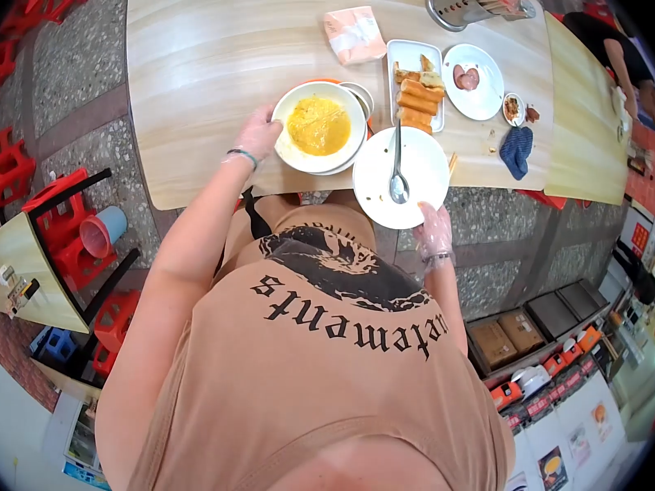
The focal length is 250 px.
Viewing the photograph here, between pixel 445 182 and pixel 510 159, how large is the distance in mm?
355

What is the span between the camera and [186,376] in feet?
0.43

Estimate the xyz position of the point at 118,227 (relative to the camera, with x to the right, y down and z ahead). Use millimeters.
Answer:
(-1281, -119, 1150)

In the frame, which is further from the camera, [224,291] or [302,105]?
[302,105]

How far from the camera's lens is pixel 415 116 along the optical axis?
46.1cm

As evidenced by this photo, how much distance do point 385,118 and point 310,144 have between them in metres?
0.18

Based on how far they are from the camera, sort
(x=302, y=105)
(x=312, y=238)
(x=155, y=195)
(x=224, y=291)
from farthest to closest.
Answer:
(x=155, y=195), (x=302, y=105), (x=312, y=238), (x=224, y=291)

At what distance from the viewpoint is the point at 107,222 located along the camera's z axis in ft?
3.53

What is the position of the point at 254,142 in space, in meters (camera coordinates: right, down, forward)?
(-0.109, -0.157, 0.347)

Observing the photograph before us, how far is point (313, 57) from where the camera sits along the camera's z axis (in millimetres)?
413

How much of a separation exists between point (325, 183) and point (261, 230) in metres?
0.23

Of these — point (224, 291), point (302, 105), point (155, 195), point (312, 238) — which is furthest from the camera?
point (155, 195)

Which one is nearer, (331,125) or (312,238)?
(312,238)

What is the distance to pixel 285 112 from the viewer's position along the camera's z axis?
0.40 metres

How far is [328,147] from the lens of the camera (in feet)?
1.55

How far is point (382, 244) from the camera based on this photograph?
4.974ft

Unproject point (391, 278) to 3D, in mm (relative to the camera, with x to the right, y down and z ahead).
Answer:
(66, 33, 253)

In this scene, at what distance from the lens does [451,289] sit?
1.283 feet

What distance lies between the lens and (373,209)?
1.399ft

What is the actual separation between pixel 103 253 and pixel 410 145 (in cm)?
156.3

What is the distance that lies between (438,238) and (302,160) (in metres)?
0.29

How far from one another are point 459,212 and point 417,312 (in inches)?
57.89
